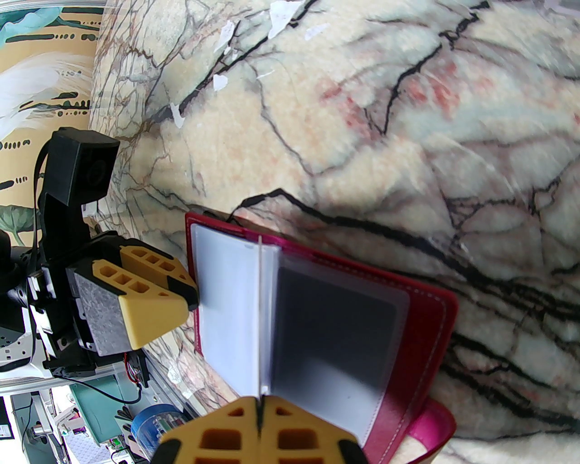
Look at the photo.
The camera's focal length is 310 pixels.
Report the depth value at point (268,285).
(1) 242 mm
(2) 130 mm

2

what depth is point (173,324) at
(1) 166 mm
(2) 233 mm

1

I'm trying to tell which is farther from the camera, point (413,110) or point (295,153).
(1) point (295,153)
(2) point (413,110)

1

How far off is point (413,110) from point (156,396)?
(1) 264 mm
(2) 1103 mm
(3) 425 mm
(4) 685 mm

3

